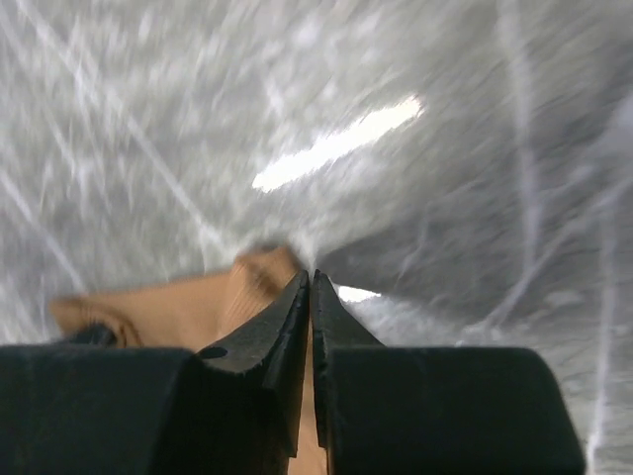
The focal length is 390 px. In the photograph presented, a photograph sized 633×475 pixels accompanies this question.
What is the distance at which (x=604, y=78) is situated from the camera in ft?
0.32

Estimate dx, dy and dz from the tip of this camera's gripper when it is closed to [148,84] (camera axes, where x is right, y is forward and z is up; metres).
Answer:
(-0.065, 0.006, 0.079)

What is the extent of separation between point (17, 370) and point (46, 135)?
202mm

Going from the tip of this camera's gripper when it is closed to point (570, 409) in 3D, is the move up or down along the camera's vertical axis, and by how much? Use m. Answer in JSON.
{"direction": "down", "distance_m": 0.042}

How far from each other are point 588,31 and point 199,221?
149 millimetres

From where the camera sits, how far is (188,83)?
0.15 m

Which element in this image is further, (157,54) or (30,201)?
(30,201)

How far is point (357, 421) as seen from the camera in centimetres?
3.0

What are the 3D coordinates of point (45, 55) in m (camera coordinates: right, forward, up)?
(-0.125, 0.172, 0.080)

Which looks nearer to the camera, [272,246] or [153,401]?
[153,401]

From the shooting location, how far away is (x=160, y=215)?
0.588ft

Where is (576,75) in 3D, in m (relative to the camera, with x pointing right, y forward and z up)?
(0.066, 0.100, 0.042)

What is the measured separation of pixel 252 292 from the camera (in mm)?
155

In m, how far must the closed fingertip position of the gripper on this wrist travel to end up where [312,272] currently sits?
0.008

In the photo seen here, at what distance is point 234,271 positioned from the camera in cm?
16.1

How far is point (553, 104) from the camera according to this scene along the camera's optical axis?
0.10 m

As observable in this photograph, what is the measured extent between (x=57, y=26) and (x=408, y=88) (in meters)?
0.15

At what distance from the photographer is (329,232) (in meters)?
0.15

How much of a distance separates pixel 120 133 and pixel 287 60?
0.09 meters

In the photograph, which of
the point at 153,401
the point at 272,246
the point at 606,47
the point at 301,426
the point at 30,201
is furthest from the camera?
the point at 30,201

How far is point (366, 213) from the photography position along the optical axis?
0.454 feet

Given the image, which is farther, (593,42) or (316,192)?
(316,192)

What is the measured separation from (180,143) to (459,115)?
109 millimetres

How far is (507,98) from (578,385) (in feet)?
0.32

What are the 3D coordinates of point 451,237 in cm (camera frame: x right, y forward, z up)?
(4.2, 12.9, 0.0)

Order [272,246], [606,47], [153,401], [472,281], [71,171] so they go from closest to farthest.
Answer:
1. [153,401]
2. [606,47]
3. [472,281]
4. [272,246]
5. [71,171]

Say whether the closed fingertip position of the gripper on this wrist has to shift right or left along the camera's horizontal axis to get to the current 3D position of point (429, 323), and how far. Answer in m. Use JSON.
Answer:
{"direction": "right", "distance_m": 0.044}
